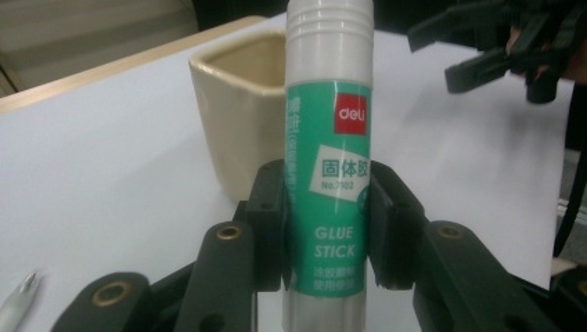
Measure the straight-line distance from the cup at (x=238, y=104) to the spot at pixel (x=107, y=112).
Roughly 25.0 centimetres.
How much distance separates the camera from the green-and-white glue stick at (x=330, y=172)?
Close to 8.1 centimetres.
Which one is closer to the lens, the spot at pixel (x=107, y=112) or the cup at (x=238, y=104), in this image?
The cup at (x=238, y=104) sits closer.
Is the spot at pixel (x=442, y=89) more than 90 centimetres from where the picture was taken? (Y/N)
N.
So how far is the spot at pixel (x=123, y=103) from the green-and-white glue stick at (x=330, y=172)?
34.3 centimetres
How far is the spot at pixel (x=474, y=54) from where the picture was taken?
Roughly 44.0 centimetres.
For the log: distance between the spot at pixel (x=76, y=94) and the spot at pixel (x=474, y=54)?
Somewhere around 53.9 centimetres.
Kindly provide the distance between the spot at pixel (x=442, y=89) and the spot at pixel (x=507, y=33).
My estimate is 9.7 centimetres.
